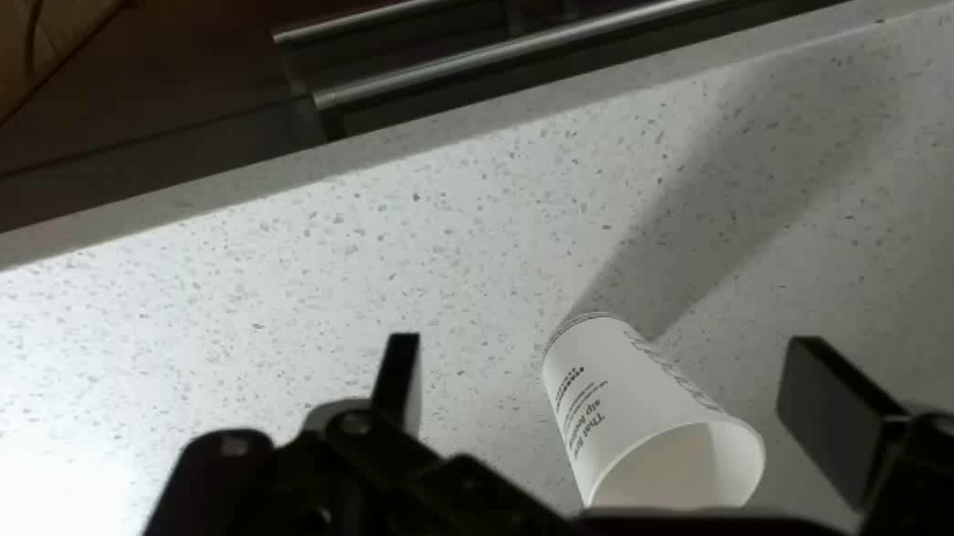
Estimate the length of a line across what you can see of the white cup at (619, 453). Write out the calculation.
Real size ~ 6.6 cm
Opposite edges: (582, 498), (683, 378)
Size in the image = sqrt((683 - 582)**2 + (498 - 378)**2) = 157 px
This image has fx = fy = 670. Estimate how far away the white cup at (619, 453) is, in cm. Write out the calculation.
Depth = focal length * real size / size in the image = 670 * 6.6 / 157 = 28.2 cm
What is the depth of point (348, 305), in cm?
29.9
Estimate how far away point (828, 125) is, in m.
0.317
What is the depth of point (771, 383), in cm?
40.5
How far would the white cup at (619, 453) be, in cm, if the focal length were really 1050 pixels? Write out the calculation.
Depth = focal length * real size / size in the image = 1050 * 6.6 / 157 = 44.1 cm
